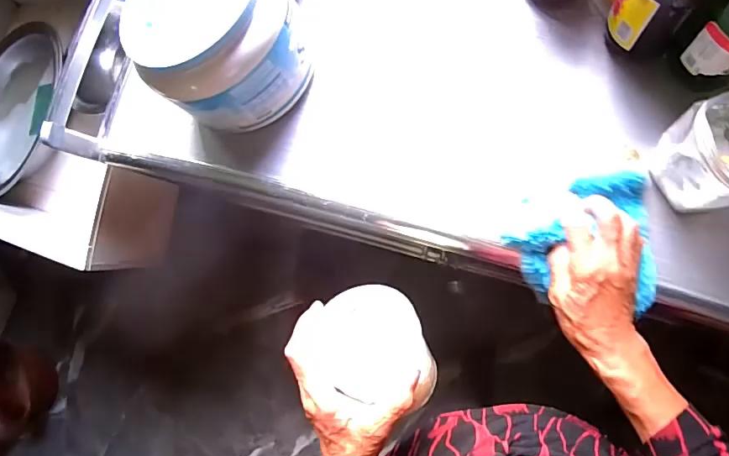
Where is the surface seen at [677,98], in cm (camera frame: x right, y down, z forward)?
(29.4, -13.7, 42.5)

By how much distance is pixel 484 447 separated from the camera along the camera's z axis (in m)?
0.411

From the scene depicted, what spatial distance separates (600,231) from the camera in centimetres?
39.0

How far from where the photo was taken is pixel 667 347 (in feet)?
3.514

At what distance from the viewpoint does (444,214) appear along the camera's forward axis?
474 millimetres

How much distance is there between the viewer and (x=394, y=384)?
362 millimetres

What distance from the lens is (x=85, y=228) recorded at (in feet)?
2.080

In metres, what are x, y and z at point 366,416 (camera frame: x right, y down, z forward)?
(-0.001, 0.137, 0.362)

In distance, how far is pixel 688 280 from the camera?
1.369 ft

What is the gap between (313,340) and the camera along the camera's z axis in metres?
0.382

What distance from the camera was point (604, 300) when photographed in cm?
37.2
